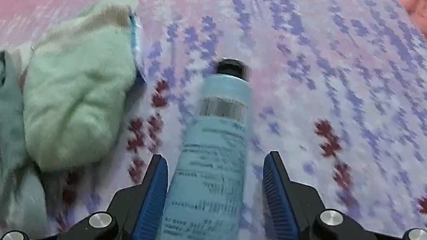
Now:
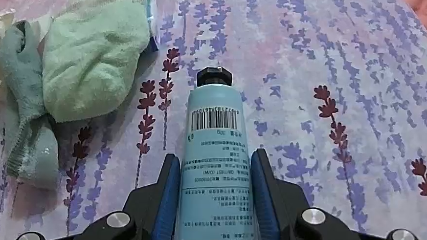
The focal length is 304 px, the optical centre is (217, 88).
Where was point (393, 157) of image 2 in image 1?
[400, 197]
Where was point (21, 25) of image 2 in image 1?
[1, 56]
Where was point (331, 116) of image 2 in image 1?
[334, 154]
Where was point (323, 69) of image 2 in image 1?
[325, 100]
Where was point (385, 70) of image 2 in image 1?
[391, 98]
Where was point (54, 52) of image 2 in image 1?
[34, 91]
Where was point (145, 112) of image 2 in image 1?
[134, 155]
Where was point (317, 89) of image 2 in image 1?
[318, 124]
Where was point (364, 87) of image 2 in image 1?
[369, 120]
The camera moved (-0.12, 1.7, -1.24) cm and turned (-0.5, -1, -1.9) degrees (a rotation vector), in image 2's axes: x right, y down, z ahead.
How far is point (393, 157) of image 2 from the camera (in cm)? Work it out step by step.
Same point in image 1: (400, 197)
Lens distortion: too large to triangulate
Depth by eye ≈ 11.7 cm
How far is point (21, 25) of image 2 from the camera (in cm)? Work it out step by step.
Same point in image 1: (1, 56)
Lens distortion: too large to triangulate
Depth by eye ≈ 17.3 cm
